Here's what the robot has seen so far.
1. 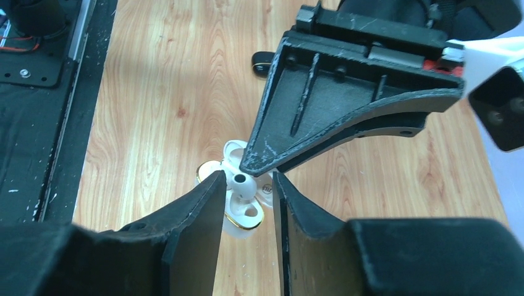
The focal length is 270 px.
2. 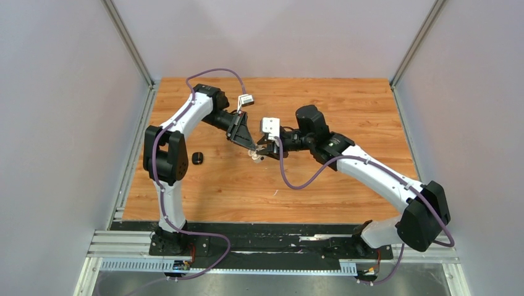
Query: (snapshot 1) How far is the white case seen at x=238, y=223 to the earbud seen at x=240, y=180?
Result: Approx. 26 millimeters
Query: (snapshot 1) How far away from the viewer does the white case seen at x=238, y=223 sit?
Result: Approx. 155 millimeters
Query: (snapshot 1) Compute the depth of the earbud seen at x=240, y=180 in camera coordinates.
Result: Approx. 163 millimeters
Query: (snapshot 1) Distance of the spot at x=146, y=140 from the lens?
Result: Approx. 369 millimeters
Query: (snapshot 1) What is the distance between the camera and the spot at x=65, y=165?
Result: Approx. 336 millimeters
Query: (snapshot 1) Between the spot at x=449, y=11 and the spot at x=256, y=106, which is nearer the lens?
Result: The spot at x=449, y=11
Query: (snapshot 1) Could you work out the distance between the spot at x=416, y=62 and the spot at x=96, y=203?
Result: Approx. 362 millimeters
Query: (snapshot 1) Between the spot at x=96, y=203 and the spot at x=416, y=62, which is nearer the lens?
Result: The spot at x=416, y=62
